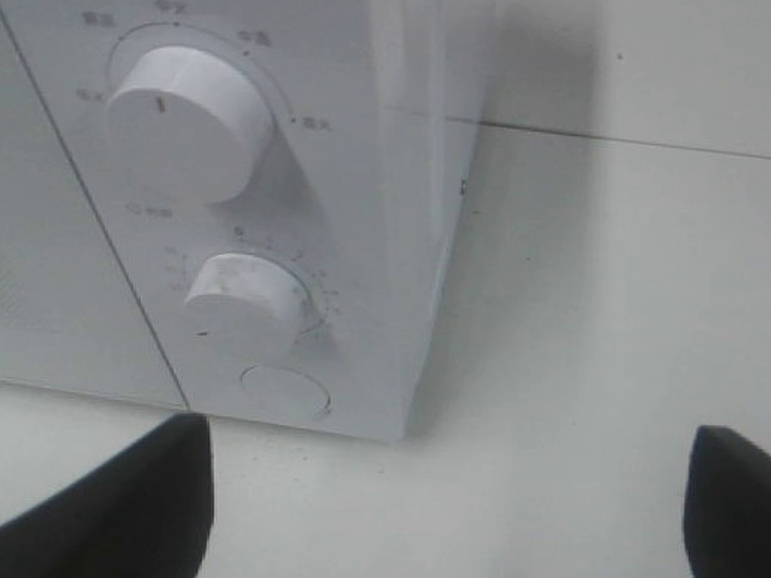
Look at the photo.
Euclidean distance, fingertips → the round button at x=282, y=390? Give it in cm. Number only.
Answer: 18.7
